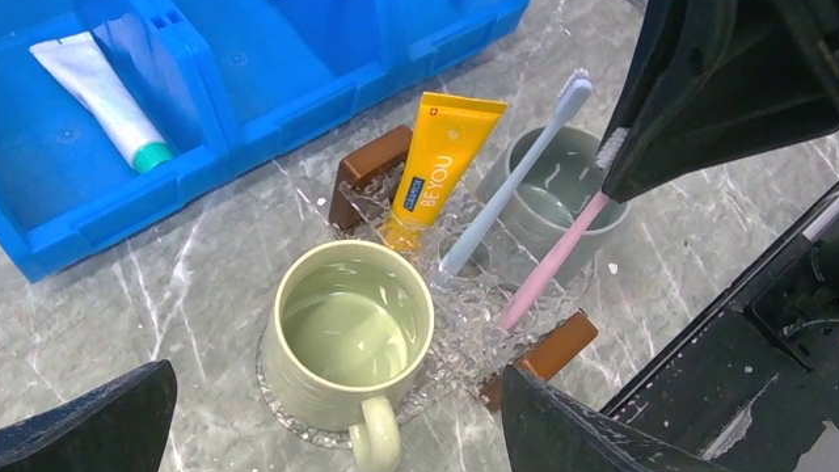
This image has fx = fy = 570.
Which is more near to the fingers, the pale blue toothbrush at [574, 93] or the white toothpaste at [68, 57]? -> the pale blue toothbrush
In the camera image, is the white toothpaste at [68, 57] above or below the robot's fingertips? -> above
